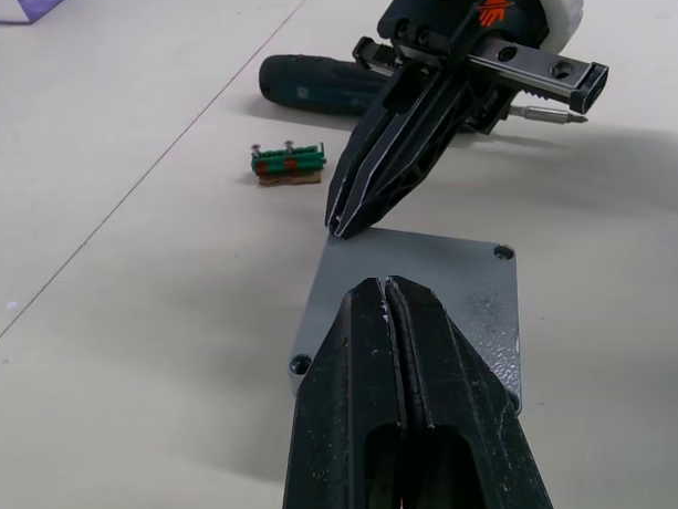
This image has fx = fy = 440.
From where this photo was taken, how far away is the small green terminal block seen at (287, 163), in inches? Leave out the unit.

12

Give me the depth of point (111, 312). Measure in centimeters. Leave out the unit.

24

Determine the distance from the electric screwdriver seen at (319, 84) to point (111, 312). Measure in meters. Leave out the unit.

0.21

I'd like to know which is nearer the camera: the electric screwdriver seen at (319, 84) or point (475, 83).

point (475, 83)

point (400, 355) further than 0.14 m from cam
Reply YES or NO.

NO

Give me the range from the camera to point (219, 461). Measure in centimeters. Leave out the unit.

19

